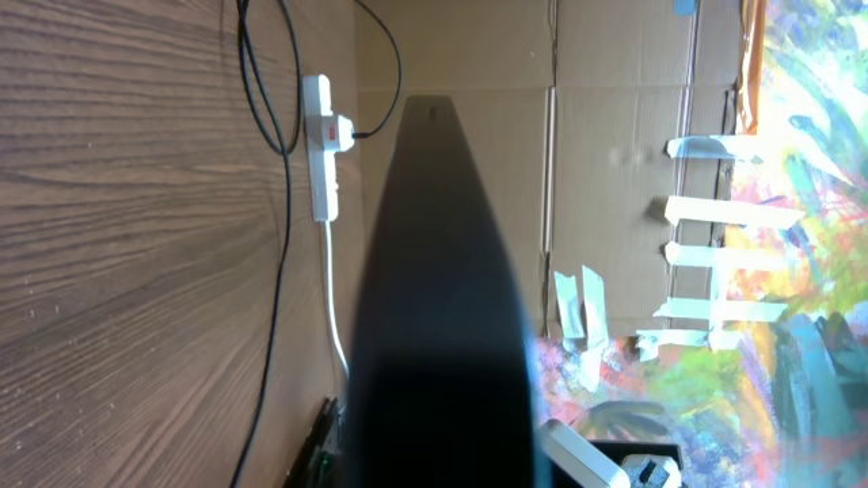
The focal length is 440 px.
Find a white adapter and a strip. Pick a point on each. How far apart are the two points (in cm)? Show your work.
White adapter: pixel (327, 126), depth ≈ 59.8 cm
Strip: pixel (685, 209), depth ≈ 103.5 cm
Gap across the image ≈ 74.2 cm
Depth gap = 103.5 - 59.8 = 43.7 cm
Distance = √(gap across the image² + depth gap²) = √(74.2² + 43.7²) = 86.1 cm
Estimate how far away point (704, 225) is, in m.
1.043
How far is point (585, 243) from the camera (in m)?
1.053
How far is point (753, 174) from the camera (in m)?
1.024
